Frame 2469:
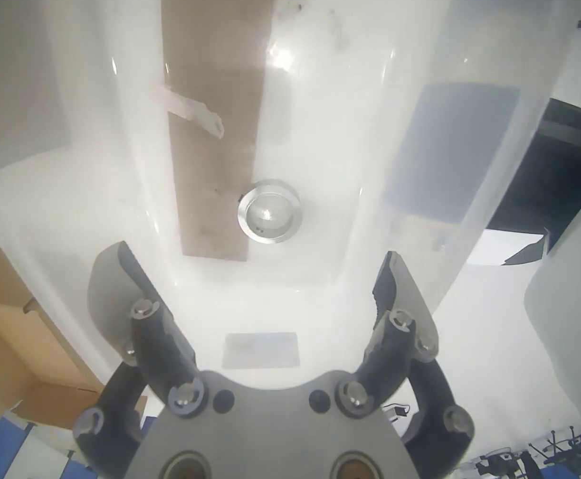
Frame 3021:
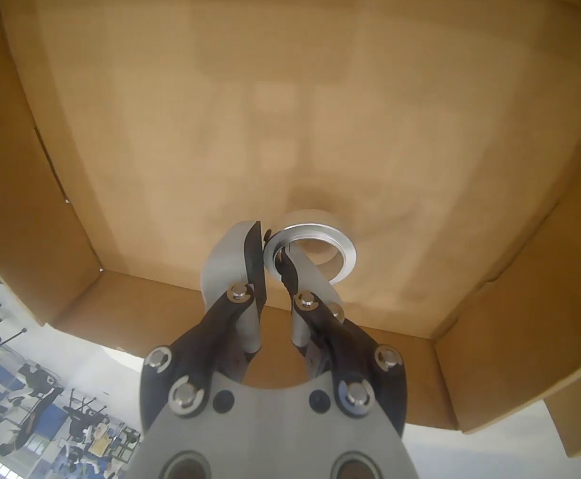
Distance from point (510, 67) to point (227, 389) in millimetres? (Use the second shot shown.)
They're about 157 mm apart.
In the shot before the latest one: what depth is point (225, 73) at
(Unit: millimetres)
Approximately 140 mm.
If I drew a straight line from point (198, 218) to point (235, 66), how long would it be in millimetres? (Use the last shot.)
About 96 mm apart.
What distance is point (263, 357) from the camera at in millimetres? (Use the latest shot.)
Depth: 163 mm.
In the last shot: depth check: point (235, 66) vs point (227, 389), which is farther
My answer is point (235, 66).
